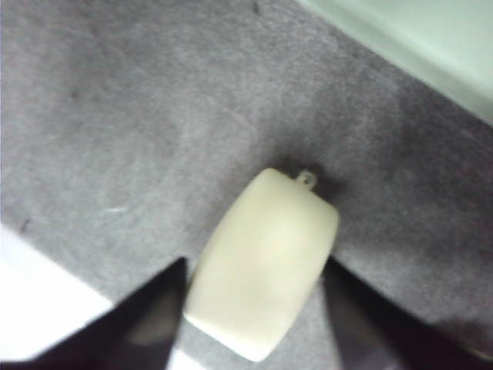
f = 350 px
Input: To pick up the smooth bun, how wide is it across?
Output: around 4 cm
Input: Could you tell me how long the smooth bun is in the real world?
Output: around 6 cm
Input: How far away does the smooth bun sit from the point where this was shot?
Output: around 10 cm
